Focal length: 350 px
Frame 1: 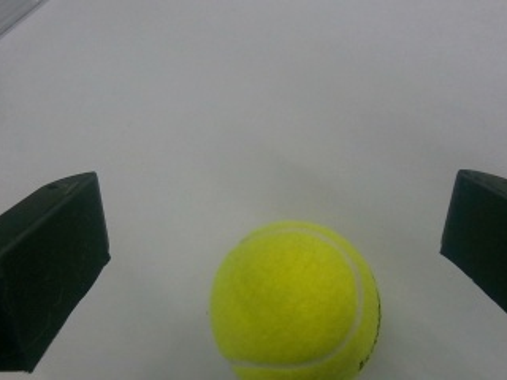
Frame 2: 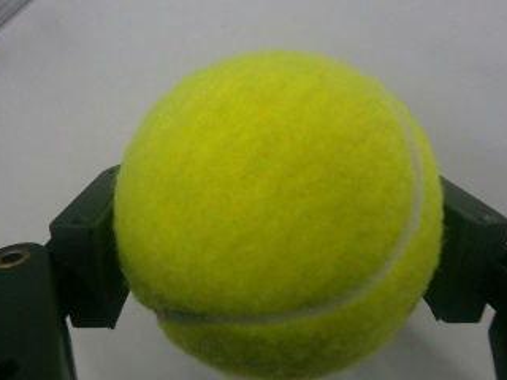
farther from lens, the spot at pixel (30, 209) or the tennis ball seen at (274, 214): the spot at pixel (30, 209)
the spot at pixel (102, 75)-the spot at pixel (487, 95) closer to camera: the spot at pixel (487, 95)
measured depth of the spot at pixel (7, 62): 23.2 cm
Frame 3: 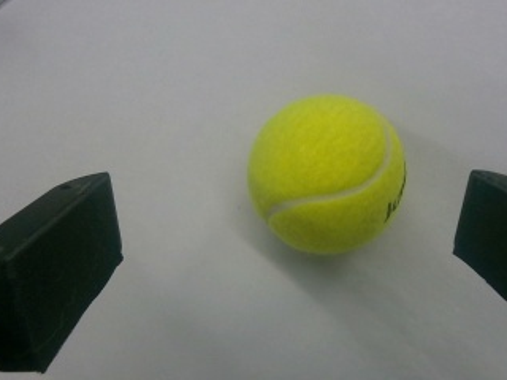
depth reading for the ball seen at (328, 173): 11.6 cm
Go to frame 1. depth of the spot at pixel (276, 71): 23.1 cm
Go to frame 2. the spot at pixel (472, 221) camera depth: 7.3 cm
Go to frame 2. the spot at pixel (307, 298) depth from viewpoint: 5.7 cm
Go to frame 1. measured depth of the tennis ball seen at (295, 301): 10.8 cm
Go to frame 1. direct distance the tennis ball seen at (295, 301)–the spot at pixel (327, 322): 1.1 cm
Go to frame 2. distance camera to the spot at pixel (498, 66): 15.0 cm
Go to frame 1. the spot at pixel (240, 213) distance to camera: 19.5 cm
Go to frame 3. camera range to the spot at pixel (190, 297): 17.3 cm
